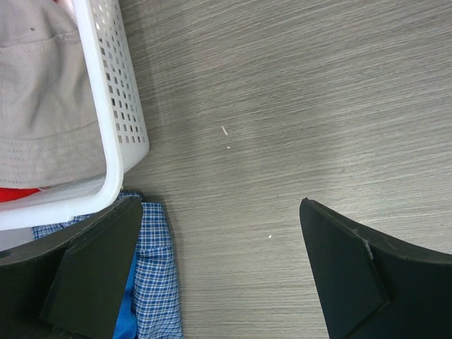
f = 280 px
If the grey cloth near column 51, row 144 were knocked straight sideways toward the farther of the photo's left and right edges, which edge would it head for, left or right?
right
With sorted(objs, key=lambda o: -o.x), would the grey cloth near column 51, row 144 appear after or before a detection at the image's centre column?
after
